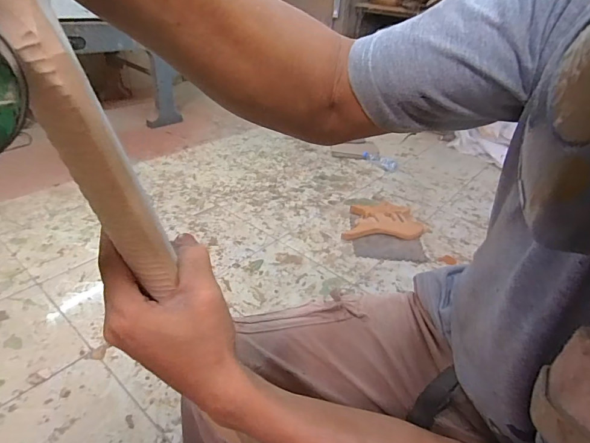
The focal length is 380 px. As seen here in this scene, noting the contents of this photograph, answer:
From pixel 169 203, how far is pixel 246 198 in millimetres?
368

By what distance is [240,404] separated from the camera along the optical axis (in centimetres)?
26.5

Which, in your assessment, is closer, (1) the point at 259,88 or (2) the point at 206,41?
(2) the point at 206,41

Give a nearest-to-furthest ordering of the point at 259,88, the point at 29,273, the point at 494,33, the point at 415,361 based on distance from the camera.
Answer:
1. the point at 494,33
2. the point at 259,88
3. the point at 415,361
4. the point at 29,273

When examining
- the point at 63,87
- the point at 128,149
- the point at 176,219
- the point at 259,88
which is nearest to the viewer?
the point at 63,87

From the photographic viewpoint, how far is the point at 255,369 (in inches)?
21.35

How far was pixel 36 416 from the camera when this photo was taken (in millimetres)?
955

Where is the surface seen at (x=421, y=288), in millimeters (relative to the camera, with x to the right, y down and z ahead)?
(178, 95, 535)

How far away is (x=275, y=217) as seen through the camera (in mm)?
1780

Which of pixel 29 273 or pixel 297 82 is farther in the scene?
pixel 29 273

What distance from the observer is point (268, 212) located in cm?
180.8

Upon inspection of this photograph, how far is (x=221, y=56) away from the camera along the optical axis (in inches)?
9.55

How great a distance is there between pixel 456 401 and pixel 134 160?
2.05m

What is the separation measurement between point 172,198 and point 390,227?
3.390 ft

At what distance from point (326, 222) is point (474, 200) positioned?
81.6cm

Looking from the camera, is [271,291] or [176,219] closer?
[271,291]

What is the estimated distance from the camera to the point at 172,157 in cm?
218.9

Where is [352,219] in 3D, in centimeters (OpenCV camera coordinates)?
(27.2, -0.7, 181.8)

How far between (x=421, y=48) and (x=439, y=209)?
1.80 m

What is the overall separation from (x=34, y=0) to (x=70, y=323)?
1.27 metres

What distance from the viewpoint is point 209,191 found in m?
1.94

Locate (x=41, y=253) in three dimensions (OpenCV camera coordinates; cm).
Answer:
(-97.6, 12.2, 146.9)

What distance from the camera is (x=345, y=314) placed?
1.825 feet
